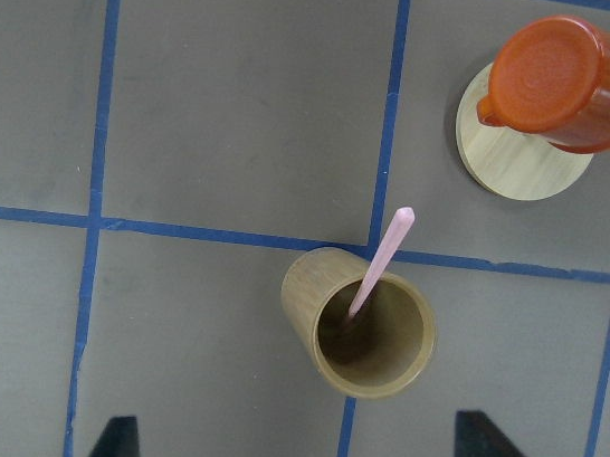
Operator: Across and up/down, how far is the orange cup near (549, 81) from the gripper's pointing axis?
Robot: 15 cm to the right, 13 cm up
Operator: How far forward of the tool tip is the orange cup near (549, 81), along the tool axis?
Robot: 15 cm
